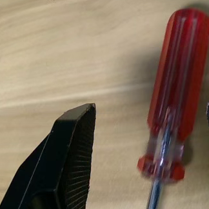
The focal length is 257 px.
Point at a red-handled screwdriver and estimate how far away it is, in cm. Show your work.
Pixel: (177, 95)
Opposite edges: (148, 122), (192, 130)
Size in the image = √((192 − 148)² + (130 − 122)²) = 45 px
Actual size ≈ 2.2 cm
Depth = focal length × actual size ÷ size in the image = 257 × 2.2 ÷ 45 = 12.6 cm
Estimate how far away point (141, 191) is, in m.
0.13
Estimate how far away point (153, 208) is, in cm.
12.9
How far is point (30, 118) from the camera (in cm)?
16.5
